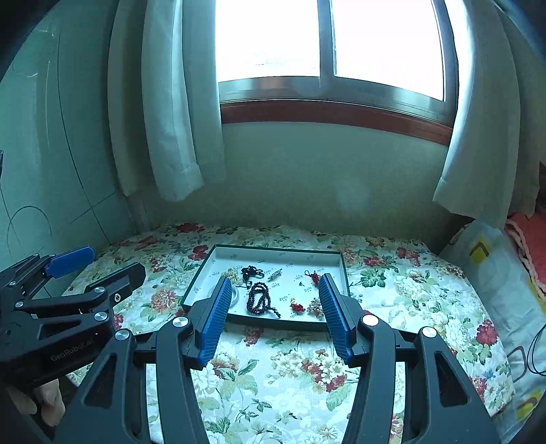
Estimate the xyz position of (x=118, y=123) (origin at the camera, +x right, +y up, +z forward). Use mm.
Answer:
(-526, 352, 485)

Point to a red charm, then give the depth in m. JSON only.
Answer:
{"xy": [313, 277], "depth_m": 0.470}

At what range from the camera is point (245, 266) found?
0.515 metres

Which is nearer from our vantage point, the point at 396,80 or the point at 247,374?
the point at 247,374

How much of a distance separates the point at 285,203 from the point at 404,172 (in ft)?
1.426

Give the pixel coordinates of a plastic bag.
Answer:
(495, 273)

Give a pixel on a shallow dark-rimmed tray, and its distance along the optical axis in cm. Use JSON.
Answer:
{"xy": [200, 277], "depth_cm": 45.2}

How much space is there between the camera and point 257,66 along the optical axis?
2.033 feet

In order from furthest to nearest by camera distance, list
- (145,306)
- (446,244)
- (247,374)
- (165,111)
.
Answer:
(446,244) → (165,111) → (145,306) → (247,374)

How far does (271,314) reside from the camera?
38.9 centimetres

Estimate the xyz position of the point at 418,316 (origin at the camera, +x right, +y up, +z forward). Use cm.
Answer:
(30.8, -19.0, 34.4)

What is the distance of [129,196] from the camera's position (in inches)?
30.14

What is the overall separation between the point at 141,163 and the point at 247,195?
1.367 ft

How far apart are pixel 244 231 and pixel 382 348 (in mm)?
651

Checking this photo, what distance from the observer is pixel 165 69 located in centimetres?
36.1

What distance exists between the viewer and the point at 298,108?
55.5 cm

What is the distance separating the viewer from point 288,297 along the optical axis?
425mm

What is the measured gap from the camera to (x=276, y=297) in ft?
1.396

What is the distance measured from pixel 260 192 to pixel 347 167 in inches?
11.93

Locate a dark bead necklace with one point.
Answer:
(260, 299)

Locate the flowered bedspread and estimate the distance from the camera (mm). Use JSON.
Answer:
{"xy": [410, 307], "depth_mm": 368}

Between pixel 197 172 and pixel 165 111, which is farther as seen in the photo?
pixel 197 172
